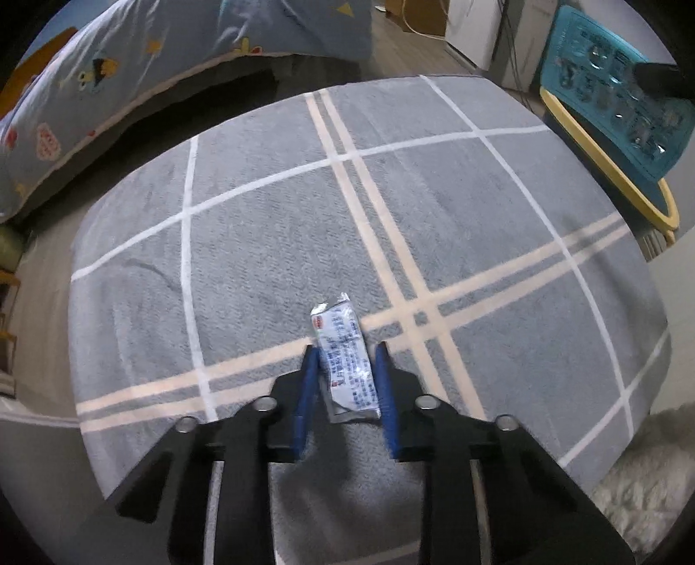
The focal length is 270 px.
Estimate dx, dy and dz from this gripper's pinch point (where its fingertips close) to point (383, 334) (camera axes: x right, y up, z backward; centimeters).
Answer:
(1.8, 1.1, -0.1)

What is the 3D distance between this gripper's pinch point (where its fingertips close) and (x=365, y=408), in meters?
0.03

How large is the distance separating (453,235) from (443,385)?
0.09m

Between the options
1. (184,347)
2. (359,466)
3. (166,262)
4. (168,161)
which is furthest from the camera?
(168,161)

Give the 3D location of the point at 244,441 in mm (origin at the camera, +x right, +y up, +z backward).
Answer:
(-29, -44, -63)

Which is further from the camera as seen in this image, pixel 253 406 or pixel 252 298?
pixel 252 298

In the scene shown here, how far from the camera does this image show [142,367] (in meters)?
0.13

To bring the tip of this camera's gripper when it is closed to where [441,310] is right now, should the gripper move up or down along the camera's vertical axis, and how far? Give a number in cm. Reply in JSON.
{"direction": "up", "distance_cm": 2.2}

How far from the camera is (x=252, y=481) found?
0.05m

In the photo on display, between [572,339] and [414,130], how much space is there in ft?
0.63

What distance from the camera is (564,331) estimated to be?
12.3 cm

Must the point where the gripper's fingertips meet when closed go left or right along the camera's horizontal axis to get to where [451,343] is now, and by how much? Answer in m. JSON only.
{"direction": "right", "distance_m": 0.054}

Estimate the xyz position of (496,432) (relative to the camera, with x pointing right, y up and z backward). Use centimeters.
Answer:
(4.6, -4.5, -6.4)

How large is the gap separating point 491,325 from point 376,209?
0.314 feet

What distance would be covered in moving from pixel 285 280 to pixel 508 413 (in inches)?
5.60

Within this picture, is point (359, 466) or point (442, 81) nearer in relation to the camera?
point (359, 466)

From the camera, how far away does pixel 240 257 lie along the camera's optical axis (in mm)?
151

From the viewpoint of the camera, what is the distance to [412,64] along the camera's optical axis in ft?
2.20

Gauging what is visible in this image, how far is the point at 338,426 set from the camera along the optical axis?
115mm

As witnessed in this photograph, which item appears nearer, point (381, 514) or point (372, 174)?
point (381, 514)

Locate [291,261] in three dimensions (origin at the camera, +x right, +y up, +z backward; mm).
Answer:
(-32, 15, -149)

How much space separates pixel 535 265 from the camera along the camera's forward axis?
0.460 ft

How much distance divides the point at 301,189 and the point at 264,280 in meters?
0.07

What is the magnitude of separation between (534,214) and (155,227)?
0.928ft

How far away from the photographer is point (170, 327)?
0.444ft

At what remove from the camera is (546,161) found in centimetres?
17.2

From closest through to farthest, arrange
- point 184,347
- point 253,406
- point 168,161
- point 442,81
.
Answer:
point 253,406
point 184,347
point 168,161
point 442,81
